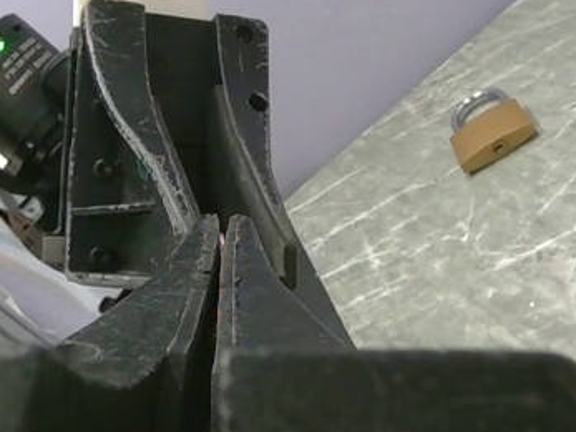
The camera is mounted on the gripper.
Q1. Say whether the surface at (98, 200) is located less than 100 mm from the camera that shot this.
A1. nope

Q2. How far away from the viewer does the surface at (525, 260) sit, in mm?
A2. Roughly 462 mm from the viewpoint.

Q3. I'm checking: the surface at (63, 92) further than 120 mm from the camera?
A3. yep

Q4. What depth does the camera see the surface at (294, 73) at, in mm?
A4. Somewhere near 738 mm.

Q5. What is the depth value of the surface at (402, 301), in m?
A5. The surface at (402, 301) sits about 0.517 m away.

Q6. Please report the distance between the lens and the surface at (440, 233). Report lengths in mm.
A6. The depth is 540 mm.

